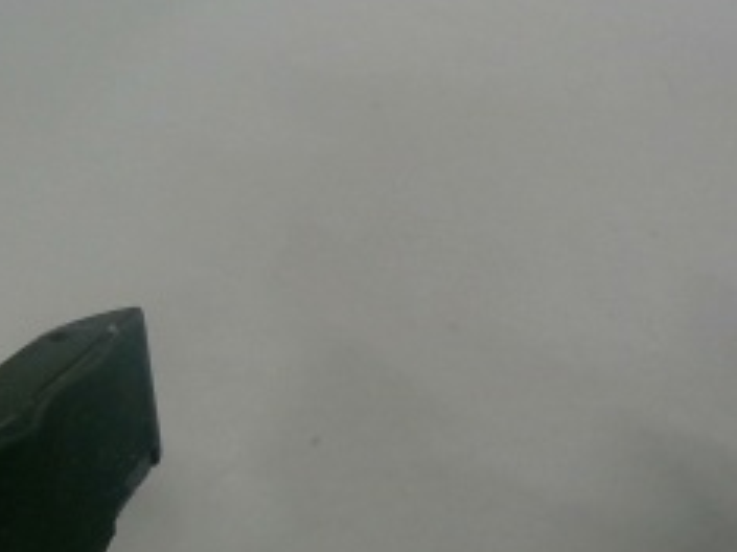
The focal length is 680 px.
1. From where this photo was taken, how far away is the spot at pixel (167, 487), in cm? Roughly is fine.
11 cm or so.
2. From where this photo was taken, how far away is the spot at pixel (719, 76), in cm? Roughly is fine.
15 cm or so.
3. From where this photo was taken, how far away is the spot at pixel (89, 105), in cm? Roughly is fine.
16 cm or so.
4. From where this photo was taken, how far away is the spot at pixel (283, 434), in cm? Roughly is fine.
12 cm or so.
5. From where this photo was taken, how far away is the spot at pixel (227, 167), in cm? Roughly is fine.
15 cm or so.
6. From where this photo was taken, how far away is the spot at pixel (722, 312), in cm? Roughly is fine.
12 cm or so.
